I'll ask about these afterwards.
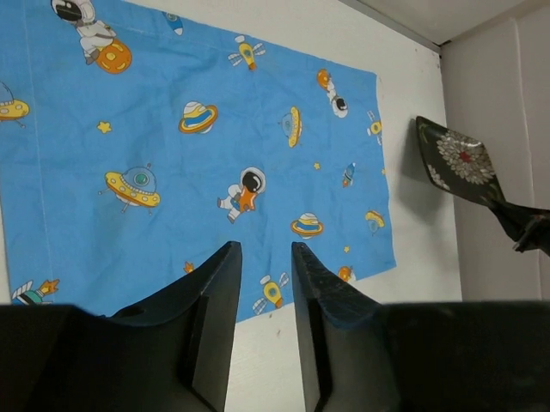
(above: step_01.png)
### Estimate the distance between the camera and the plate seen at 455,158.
around 68.7cm

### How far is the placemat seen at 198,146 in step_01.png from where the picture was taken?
around 38.2cm

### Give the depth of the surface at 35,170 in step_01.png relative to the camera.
around 28.5cm

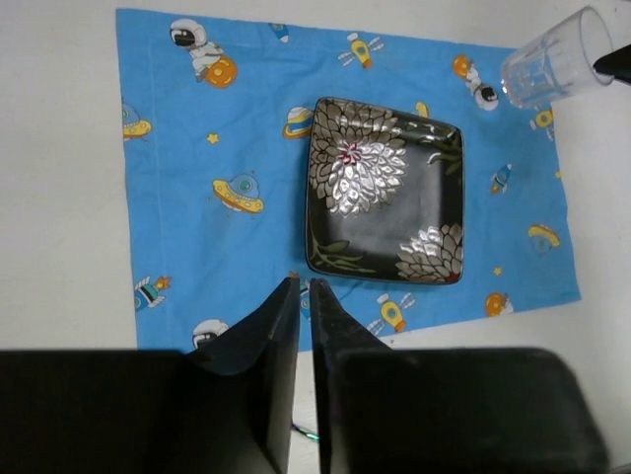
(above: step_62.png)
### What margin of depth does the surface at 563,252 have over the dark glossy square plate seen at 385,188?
around 8.1cm

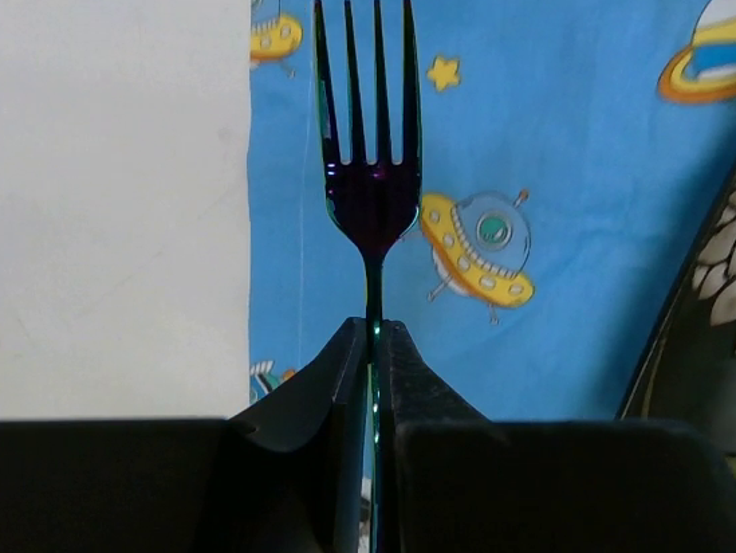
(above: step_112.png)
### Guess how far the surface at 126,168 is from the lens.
around 26.5cm

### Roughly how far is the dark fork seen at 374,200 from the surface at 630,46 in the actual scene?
around 10.3cm

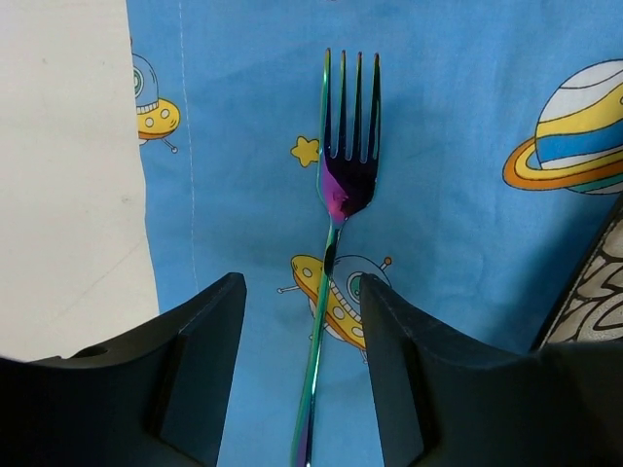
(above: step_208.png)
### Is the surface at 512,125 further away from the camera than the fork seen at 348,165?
no

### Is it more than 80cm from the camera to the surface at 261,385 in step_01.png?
no

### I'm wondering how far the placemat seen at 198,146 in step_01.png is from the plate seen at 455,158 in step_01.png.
around 55.0cm

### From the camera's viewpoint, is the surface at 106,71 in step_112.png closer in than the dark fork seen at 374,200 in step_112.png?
no

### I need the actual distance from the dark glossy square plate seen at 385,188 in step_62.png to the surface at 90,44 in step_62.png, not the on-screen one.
around 33.2cm

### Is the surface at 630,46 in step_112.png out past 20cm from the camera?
no

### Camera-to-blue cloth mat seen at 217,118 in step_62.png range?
around 39.8cm

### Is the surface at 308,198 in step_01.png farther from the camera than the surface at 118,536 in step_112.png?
yes

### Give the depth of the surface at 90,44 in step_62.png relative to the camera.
around 36.9cm

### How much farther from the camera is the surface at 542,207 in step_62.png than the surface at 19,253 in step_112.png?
20.4cm

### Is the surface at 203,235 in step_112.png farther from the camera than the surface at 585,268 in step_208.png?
yes

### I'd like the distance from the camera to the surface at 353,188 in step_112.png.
around 12.9cm

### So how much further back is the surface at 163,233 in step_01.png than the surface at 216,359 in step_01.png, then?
around 26.1cm

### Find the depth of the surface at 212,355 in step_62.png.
around 7.5cm

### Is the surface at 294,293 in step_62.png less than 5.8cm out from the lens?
no

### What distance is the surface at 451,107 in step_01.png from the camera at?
around 84.7cm

